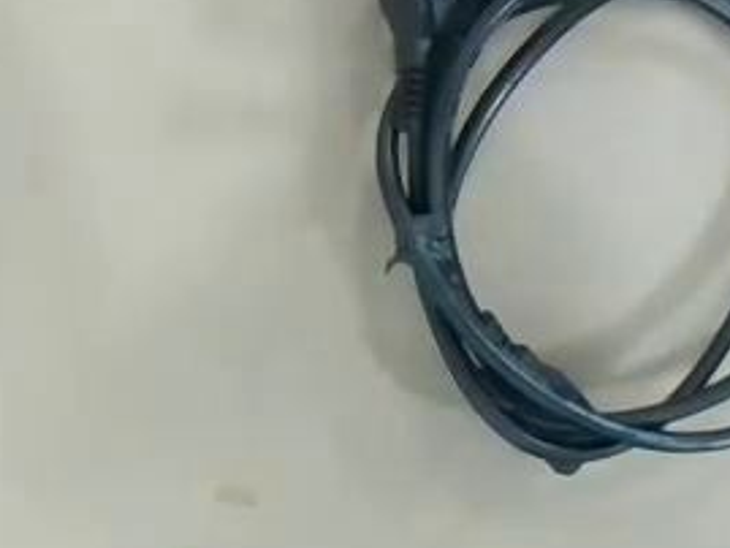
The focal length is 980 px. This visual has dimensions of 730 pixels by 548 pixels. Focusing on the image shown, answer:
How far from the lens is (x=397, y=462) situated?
0.310m

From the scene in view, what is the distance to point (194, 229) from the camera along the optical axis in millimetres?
288

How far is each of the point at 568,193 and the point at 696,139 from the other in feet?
0.147

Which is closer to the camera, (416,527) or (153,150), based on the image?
(153,150)

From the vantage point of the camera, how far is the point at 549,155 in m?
0.293

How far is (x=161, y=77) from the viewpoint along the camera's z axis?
0.278 m

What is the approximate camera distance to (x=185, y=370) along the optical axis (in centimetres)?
29.7

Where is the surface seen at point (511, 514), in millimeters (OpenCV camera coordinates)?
(48, 79, 318)

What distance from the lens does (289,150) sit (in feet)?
0.938

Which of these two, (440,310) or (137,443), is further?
(137,443)

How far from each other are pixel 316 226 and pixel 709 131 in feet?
0.411

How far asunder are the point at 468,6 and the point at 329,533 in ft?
0.557

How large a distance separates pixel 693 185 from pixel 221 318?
0.151 m

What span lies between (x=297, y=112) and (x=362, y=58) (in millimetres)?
24

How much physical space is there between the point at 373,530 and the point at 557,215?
117 millimetres

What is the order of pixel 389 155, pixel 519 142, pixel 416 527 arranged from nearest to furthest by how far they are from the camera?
pixel 389 155, pixel 519 142, pixel 416 527

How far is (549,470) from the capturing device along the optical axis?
0.318 meters

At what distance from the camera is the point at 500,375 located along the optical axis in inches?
10.81

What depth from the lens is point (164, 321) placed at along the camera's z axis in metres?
0.292

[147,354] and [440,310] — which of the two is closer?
[440,310]

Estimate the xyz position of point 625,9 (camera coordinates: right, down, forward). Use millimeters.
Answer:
(76, -82, 286)

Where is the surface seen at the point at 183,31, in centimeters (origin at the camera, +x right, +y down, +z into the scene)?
(-5.3, -7.0, 27.6)

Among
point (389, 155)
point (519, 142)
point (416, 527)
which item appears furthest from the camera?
point (416, 527)
